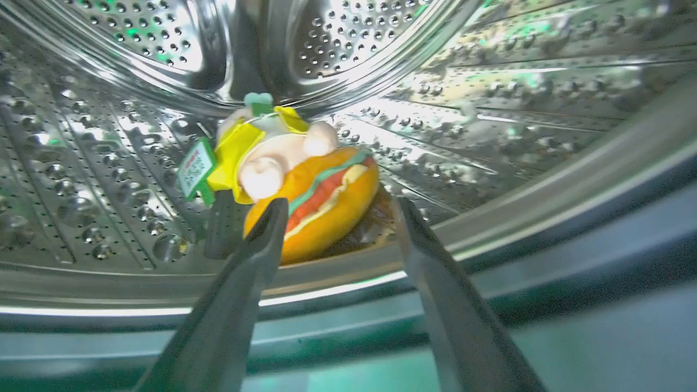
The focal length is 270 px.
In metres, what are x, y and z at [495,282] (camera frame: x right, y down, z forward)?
(0.064, 0.040, 0.113)

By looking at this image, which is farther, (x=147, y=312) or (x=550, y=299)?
(x=147, y=312)

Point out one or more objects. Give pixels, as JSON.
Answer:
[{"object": "plush toy", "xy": [294, 179]}, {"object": "drum", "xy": [97, 163]}]

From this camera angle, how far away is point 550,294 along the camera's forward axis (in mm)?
105

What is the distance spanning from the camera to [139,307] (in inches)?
5.29

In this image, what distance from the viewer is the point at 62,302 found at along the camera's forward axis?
11.8 cm

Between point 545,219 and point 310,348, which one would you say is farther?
point 310,348

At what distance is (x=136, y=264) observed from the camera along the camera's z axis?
0.15m

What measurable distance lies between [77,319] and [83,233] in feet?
0.16

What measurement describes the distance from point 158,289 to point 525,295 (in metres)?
0.18

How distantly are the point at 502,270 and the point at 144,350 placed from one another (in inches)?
6.85

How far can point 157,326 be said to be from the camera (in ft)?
0.44

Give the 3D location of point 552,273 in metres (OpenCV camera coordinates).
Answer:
(0.084, 0.034, 0.105)

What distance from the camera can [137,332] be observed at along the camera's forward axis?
0.13 metres

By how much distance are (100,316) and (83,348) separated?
0.01m

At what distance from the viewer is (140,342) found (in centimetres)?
12.8

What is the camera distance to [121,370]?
11.9cm
